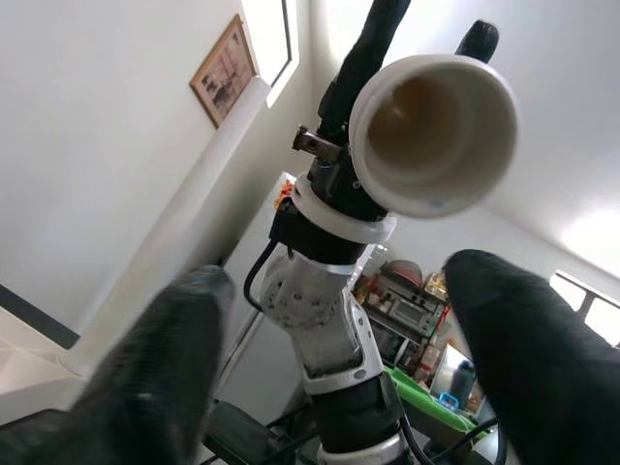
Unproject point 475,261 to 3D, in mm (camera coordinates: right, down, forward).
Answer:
(37, 6, 90)

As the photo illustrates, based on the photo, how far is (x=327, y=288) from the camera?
239 millimetres

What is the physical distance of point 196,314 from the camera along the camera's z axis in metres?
0.078

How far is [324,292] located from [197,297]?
6.51 inches

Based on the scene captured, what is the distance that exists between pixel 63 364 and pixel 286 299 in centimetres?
29.5

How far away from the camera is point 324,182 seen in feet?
0.657

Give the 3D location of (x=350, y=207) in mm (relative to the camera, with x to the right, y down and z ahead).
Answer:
(18, -14, 200)

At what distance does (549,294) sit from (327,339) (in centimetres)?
20.4

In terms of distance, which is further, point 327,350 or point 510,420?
point 327,350

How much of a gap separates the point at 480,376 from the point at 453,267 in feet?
0.090

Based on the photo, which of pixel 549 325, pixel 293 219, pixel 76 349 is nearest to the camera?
pixel 549 325

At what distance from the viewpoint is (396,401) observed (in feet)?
0.907

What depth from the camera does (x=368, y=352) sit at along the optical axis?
10.77 inches

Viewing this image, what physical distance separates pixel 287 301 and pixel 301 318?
0.016 m

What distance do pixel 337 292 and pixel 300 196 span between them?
0.229 feet

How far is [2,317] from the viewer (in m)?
0.423

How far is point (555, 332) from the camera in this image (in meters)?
0.068

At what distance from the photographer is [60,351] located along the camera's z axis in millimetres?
425

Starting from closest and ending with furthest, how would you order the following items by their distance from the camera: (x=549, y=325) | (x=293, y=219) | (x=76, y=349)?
(x=549, y=325)
(x=293, y=219)
(x=76, y=349)

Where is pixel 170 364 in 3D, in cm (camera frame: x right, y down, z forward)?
(-2.5, 2.2, 6.8)

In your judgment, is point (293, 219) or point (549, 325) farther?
point (293, 219)

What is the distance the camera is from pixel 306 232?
8.50 inches

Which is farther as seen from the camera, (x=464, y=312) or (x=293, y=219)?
(x=293, y=219)
